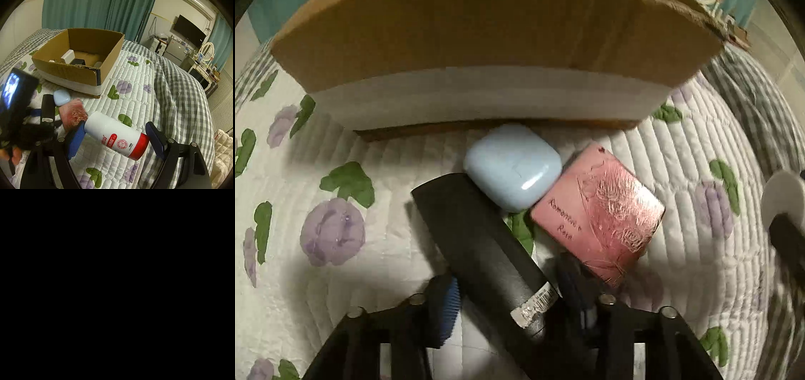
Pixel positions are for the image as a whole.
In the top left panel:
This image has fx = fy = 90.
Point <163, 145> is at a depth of 6.3 centimetres.
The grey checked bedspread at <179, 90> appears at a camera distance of 22.4 centimetres.
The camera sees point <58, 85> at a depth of 23.8 centimetres.
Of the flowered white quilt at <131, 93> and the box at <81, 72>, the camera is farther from the flowered white quilt.
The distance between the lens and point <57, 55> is 25.1 centimetres.
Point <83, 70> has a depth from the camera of 14.6 centimetres.
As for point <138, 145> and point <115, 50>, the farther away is point <115, 50>.
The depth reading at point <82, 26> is 108.3 centimetres.
